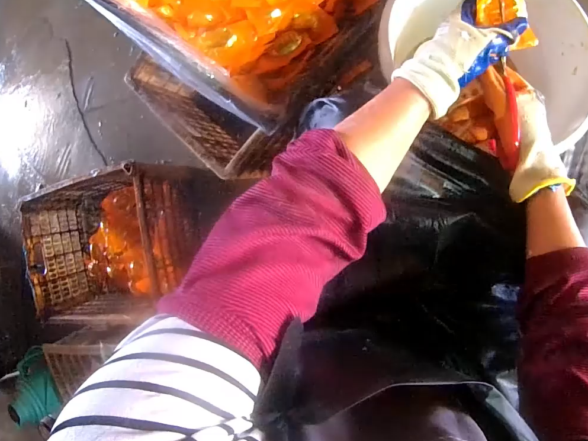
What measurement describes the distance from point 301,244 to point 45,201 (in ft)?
2.90

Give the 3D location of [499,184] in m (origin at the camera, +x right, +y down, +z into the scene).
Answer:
(0.213, -0.039, 0.337)

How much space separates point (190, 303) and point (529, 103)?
342mm

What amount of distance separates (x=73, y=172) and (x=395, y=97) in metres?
0.99

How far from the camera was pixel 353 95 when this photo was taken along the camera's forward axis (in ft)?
1.14

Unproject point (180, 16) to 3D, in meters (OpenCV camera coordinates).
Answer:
(-0.194, -0.311, 0.490)

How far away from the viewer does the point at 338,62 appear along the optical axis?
46.9 centimetres

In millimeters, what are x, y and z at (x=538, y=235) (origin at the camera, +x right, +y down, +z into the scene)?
(227, 15, 287)

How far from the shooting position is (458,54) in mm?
280

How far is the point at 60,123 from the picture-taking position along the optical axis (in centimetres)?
94.7

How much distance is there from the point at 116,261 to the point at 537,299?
91.9 centimetres

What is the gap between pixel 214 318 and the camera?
18.9 centimetres

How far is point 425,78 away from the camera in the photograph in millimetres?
284

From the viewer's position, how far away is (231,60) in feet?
1.56

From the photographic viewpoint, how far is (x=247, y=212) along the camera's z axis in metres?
0.27

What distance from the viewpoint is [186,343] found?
0.17 meters
